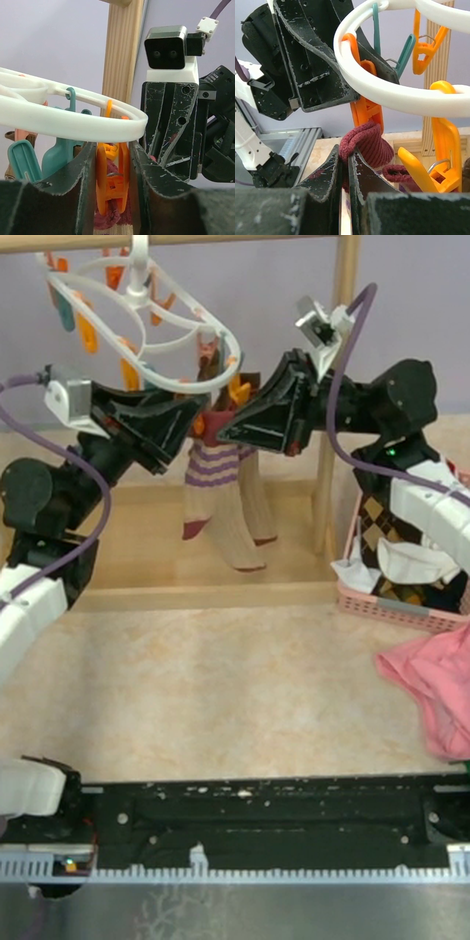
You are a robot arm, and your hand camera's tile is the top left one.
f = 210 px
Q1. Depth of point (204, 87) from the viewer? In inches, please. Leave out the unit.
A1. 9.0

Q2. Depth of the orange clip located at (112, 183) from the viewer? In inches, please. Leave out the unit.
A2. 5.4

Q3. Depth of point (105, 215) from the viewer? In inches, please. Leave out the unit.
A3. 5.8

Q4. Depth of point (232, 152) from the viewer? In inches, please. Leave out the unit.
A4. 11.4

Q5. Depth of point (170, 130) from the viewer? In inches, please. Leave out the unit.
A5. 7.9

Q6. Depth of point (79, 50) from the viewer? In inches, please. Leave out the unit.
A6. 25.4

